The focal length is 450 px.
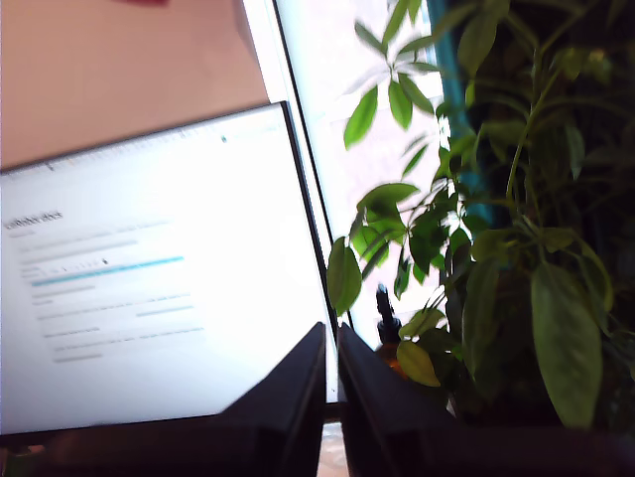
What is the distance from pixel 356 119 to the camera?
1.690 ft

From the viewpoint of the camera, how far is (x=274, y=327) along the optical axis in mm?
470

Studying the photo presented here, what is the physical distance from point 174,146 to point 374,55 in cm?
23.5

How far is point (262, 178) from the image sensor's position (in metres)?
0.432

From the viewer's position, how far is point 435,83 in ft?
1.626

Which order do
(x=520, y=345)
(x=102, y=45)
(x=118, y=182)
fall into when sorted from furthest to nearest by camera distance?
(x=102, y=45)
(x=118, y=182)
(x=520, y=345)

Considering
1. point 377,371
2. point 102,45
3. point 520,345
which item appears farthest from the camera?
point 102,45

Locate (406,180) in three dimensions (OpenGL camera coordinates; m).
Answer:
(0.100, 0.070, -0.545)

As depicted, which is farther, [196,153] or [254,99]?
[254,99]

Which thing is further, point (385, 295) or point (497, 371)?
point (385, 295)

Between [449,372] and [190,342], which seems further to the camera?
[190,342]

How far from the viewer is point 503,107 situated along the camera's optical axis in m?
0.451

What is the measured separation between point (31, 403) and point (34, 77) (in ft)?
1.323

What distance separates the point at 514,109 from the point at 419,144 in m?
0.118

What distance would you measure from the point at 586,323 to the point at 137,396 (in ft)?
1.546

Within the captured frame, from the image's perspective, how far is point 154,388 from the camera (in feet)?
1.675

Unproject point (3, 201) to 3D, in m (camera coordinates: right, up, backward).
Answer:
(-0.337, 0.039, -0.477)

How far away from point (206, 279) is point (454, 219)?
11.45 inches

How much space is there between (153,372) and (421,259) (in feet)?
1.088

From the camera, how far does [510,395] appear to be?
43.6cm

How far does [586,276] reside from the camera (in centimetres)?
23.8

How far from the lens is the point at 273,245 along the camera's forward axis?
448 mm

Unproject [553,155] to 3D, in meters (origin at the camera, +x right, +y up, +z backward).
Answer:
(0.204, 0.074, -0.403)
